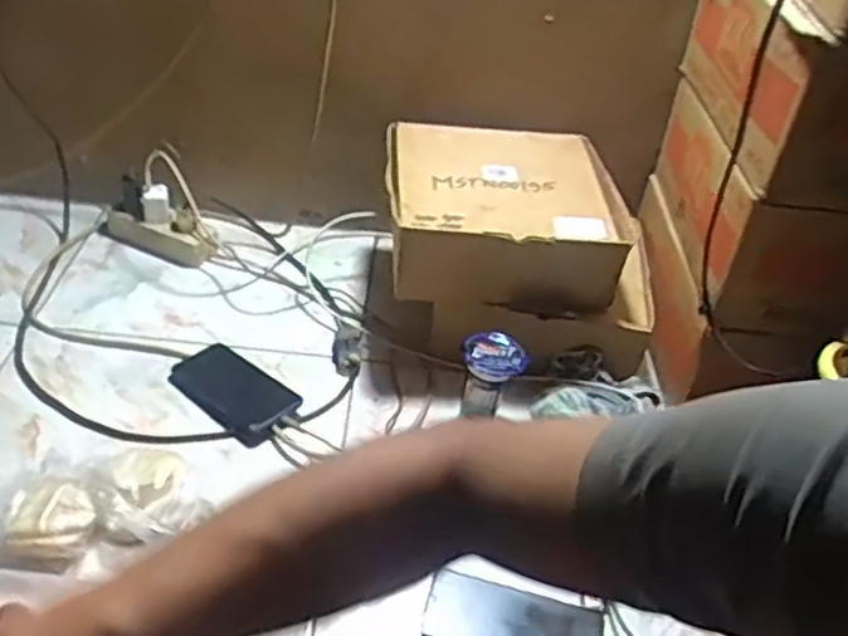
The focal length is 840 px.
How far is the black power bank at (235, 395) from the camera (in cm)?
94.0
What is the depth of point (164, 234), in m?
1.131
